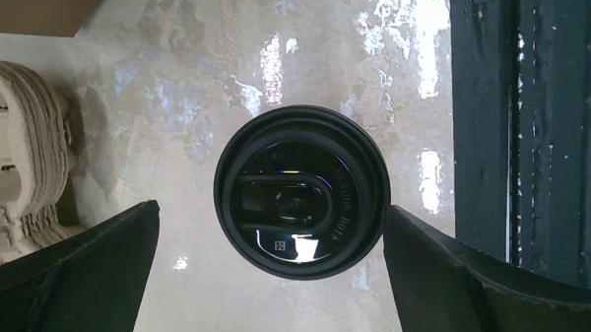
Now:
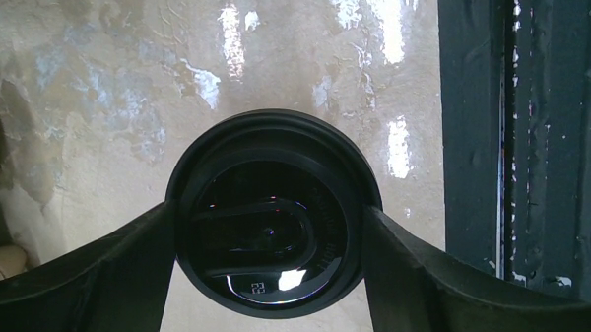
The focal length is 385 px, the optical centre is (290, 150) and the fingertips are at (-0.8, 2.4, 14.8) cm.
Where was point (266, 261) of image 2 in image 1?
[289, 224]
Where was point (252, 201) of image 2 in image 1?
[286, 173]
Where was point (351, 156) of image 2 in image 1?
[371, 151]
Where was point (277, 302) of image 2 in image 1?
[293, 260]
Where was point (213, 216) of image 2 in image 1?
[254, 180]
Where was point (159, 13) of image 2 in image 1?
[216, 37]
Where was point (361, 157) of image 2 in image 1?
[379, 155]
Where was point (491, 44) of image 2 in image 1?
[500, 73]
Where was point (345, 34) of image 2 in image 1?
[369, 60]
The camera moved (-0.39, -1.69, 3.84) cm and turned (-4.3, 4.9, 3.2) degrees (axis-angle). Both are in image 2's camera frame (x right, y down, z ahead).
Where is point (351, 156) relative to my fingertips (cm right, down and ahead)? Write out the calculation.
In image 1: (371, 151)
Lens distortion: small
Without the rotation = (371, 151) rotated by (4.3, -4.9, -3.2) degrees = (336, 119)
Shift in y = 119 - 156 = -37 px
Pixels from centre = 119 - 150 = -31 px
Depth = (focal length * move down - pixels from centre * move ahead) / shift = (385 * (-1.69) - (-31) * 3.84) / (-37) = (-650.65 - (-119.04)) / (-37) = -531.61 / (-37) = 14.4 cm
Right of the camera = (x - centre x) * depth / focal length = (351 - 290) * 14.4 / 385 = 2.3 cm
Down from the camera = (y - centre y) * depth / focal length = (156 - 150) * 14.4 / 385 = 0.2 cm
From the fingertips = (right, down, depth) - fingertips = (2.3, 0.2, 14.4) - (-0.8, 2.4, 14.8) = (3.1, -2.2, -0.4) cm
Between the fingers? no
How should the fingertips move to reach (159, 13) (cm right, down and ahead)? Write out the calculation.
In image 1: (216, 37)
Lens distortion: small, but the point shifts too little to triangulate reliably
Depth by eye ~ 22.5 cm
Right of the camera = (x - centre x) * depth / focal length = (159 - 290) * 22.5 / 385 = -7.7 cm
Down from the camera = (y - centre y) * depth / focal length = (13 - 150) * 22.5 / 385 = -8.0 cm
From the fingertips = (right, down, depth) - fingertips = (-7.7, -8.0, 22.5) - (-0.8, 2.4, 14.8) = (-6.9, -10.4, 7.7) cm
Between the fingers? no
